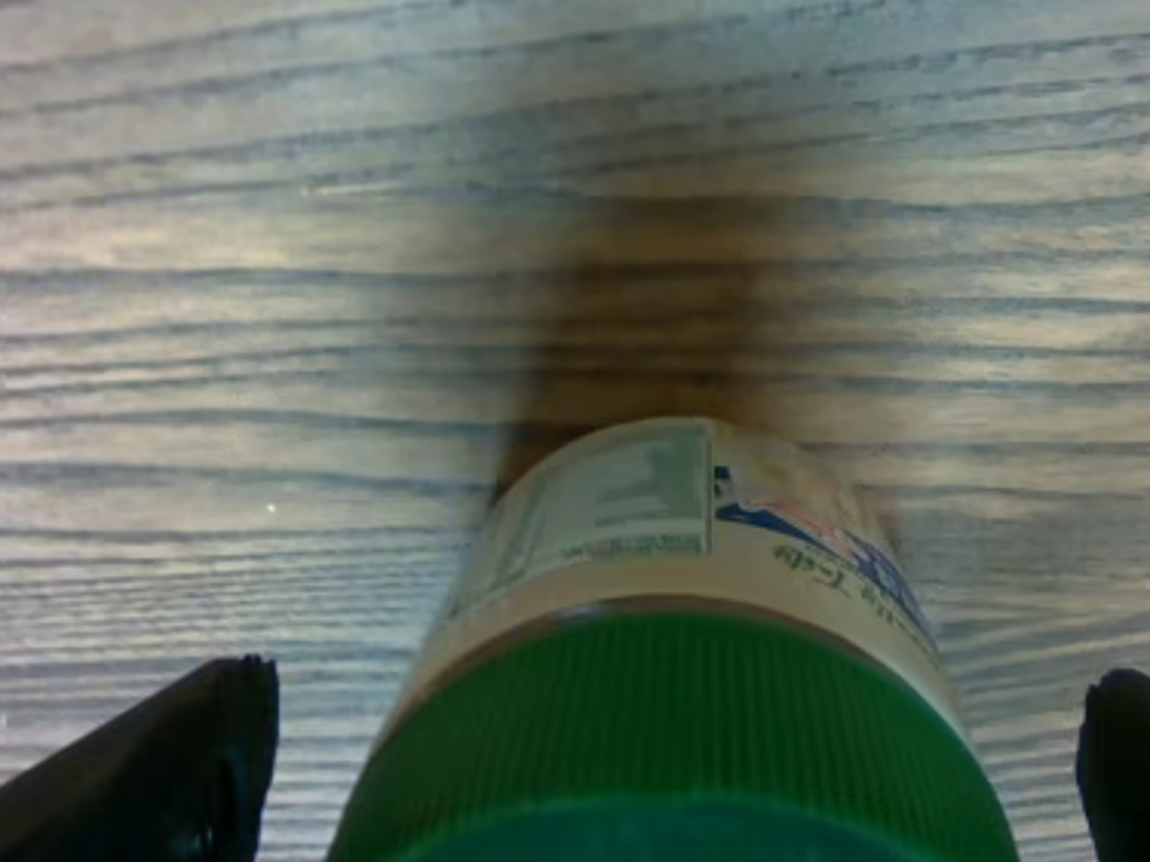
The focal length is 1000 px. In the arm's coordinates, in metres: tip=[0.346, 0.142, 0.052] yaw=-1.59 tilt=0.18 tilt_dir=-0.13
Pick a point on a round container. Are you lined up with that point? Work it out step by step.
Round container: at (676, 734)
Where the gripper would land: (678, 483)
Gap right in the picture ≈ 0.000 m
Gap up in the picture ≈ 0.011 m (as if seen from straight overhead; perspective puts the point's pixel below the landing spot)
Picture right, in the arm's axes = (cos(yaw), sin(yaw)) = (cos(-1.59), sin(-1.59)) = (-0.019, -1.000)
Picture up, in the arm's axes = (-sin(yaw), cos(yaw)) = (1.000, -0.019)
Move = gap right · picture right + gap up · picture up = 0.000 · (-0.019, -1.000) + 0.011 · (1.000, -0.019) = (0.011, 0.000) m
Target = tip + move = (0.346, 0.142) + (0.011, 0.000) = (0.357, 0.142) m
Distance to move = √(0.011² + 0.000²) = 0.011 m
Lined up (within 0.02 m)? 0.011 < 0.02, so yes
